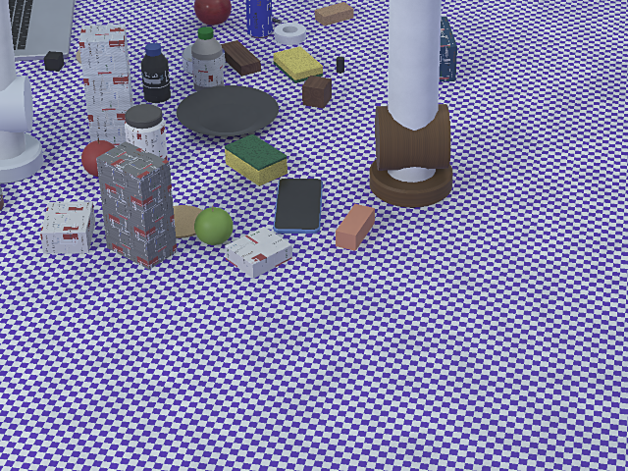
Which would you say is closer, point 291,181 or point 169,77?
point 291,181

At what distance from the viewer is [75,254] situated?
2.30 meters

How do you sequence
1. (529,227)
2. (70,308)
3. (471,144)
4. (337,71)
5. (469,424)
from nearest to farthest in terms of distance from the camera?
1. (469,424)
2. (70,308)
3. (529,227)
4. (471,144)
5. (337,71)

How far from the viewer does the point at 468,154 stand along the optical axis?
2.54 metres

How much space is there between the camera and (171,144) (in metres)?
2.58

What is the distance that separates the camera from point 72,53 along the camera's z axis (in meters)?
2.89

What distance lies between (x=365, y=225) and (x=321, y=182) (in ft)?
0.57

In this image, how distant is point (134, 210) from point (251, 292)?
0.22 metres

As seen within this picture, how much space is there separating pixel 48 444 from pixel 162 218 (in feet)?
1.49

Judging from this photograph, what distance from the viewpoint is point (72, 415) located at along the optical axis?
198.1cm

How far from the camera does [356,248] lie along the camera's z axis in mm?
2302

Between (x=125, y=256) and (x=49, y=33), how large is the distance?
2.702ft

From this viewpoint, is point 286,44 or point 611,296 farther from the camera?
point 286,44

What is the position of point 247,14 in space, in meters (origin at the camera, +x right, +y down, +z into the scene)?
(-0.136, -0.455, 2.911)

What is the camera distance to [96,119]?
2.54 m

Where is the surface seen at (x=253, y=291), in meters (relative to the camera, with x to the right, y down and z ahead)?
(-0.094, 0.088, 2.212)

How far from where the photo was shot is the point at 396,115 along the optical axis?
7.700 feet

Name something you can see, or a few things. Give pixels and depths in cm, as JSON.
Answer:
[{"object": "block", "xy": [54, 61], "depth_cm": 281.0}, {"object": "bottle", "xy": [207, 60], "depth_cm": 269.9}]
